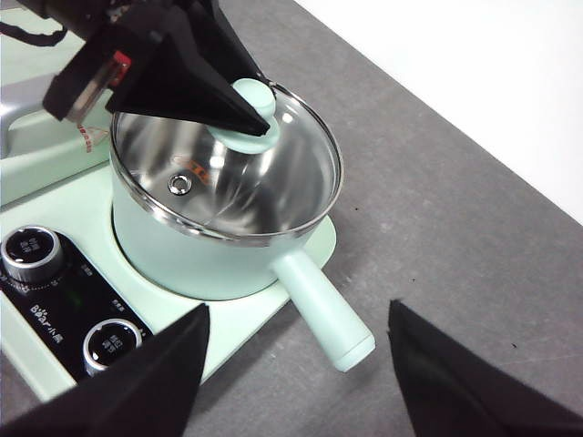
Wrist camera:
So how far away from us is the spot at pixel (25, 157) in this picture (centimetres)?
28.6 centimetres
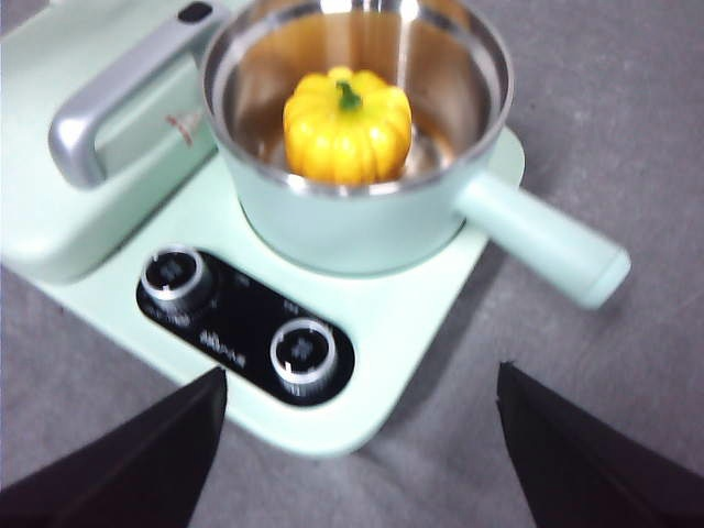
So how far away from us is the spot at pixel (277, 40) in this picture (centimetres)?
28.5 centimetres
